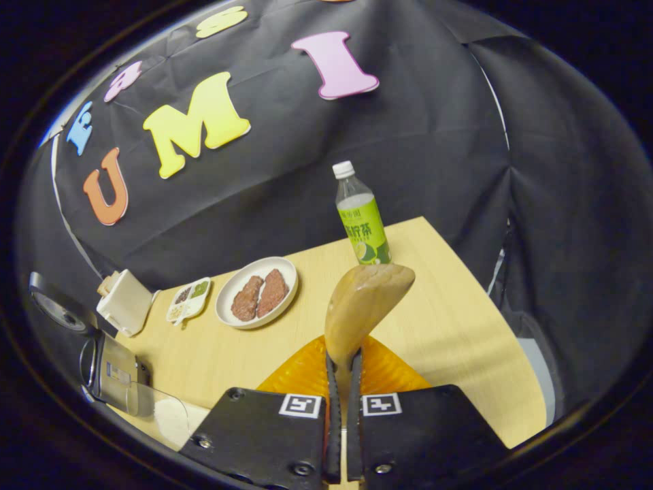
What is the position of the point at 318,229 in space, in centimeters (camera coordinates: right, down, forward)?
(-2.4, -5.3, 66.3)

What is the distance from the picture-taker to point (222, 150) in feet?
1.736

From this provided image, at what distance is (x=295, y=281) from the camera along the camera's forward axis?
40.6 cm

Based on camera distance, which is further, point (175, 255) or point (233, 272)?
point (175, 255)

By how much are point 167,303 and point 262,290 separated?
412mm

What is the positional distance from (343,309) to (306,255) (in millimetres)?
437

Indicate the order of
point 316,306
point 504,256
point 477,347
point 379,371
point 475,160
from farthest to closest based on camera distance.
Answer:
1. point 504,256
2. point 475,160
3. point 316,306
4. point 477,347
5. point 379,371

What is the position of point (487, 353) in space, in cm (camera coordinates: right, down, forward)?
(19.1, 14.8, 17.5)

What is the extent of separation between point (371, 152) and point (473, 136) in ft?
1.094

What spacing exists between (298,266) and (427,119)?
57.3 cm

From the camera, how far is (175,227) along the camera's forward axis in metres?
0.621

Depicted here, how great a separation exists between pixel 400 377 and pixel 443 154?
0.643 metres

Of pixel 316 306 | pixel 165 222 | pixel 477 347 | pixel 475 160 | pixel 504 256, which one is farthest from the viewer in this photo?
pixel 504 256

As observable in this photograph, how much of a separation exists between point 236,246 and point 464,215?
0.763 metres

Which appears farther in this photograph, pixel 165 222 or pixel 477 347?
pixel 165 222

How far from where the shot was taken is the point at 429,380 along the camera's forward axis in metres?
0.182

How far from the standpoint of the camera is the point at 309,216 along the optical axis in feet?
2.101

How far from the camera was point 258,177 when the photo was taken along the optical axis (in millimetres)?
573

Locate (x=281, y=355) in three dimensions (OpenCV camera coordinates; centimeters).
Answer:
(-7.4, 19.6, 29.7)

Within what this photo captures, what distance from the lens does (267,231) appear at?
0.659 m

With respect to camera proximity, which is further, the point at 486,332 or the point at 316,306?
the point at 316,306

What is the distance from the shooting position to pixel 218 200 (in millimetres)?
599

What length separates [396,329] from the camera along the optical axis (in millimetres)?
268
